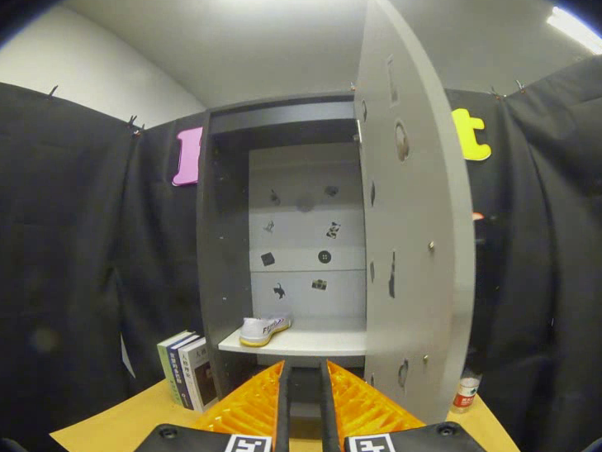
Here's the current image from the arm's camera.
Find a tall grey shoe cabinet. Give the pixel, then the depth in centimetres. If something is missing from the image, reply None. Answer: (223, 236), 64.3 cm
Locate a red label and estimate the distance from the camera (centimetres). If something is missing from the image, reply None. Answer: (465, 393), 48.4 cm
Give the pixel coordinates of a white shelf. If something is missing from the image, reply None. Answer: (309, 342)
Can you see the pale yellow sole? Answer: Yes
